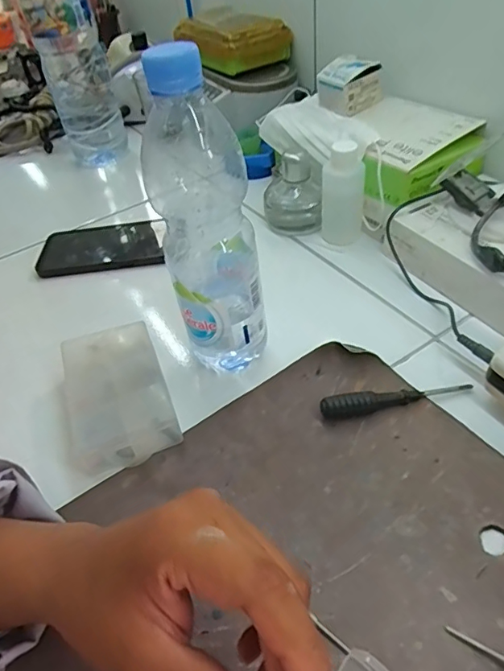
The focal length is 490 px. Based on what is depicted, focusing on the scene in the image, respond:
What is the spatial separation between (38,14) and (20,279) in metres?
0.330

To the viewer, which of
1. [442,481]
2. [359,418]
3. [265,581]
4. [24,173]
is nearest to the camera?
[265,581]

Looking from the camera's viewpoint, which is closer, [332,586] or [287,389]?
[332,586]

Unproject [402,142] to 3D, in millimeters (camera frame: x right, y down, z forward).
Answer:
(153, -195, 494)

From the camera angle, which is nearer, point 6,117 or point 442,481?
point 442,481

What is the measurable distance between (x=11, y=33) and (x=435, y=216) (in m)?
1.220

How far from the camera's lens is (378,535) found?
30.5 cm

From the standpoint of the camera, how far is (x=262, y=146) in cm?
66.3

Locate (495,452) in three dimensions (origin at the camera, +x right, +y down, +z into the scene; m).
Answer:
(0.169, 0.081, 0.338)

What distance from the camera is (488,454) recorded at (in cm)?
33.7

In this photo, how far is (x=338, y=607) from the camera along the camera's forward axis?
27.8 centimetres

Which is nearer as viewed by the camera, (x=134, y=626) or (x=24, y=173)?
(x=134, y=626)

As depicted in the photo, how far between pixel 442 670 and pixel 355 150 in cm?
41.5

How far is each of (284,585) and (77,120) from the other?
27.99 inches

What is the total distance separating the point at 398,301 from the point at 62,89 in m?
0.554

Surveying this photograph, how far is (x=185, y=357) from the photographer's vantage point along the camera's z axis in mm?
434

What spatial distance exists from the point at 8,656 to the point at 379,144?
1.662 feet

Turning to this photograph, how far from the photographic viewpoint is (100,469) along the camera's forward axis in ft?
1.172

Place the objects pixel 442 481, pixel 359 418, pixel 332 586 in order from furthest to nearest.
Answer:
pixel 359 418 > pixel 442 481 > pixel 332 586

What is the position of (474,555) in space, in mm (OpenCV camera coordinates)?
(133, 131, 291)

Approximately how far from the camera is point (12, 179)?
82.7 cm

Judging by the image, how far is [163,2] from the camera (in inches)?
41.54

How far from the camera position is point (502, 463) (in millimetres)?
331
